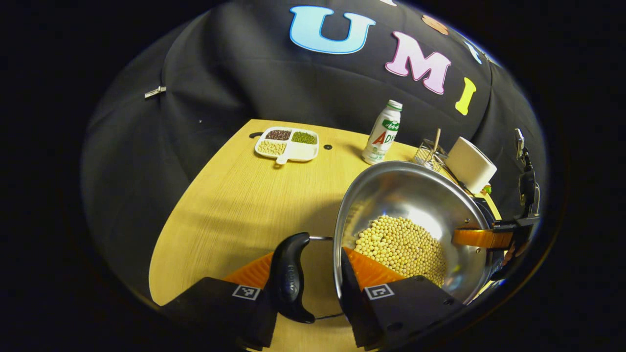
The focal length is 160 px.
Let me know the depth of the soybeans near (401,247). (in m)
The depth is 0.172 m.
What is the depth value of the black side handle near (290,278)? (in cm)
The camera is 7.8 cm from the black side handle near (290,278).
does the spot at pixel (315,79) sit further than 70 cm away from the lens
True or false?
false
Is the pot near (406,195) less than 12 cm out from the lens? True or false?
false
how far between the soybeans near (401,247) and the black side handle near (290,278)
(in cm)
That's roughly 17.0 cm.
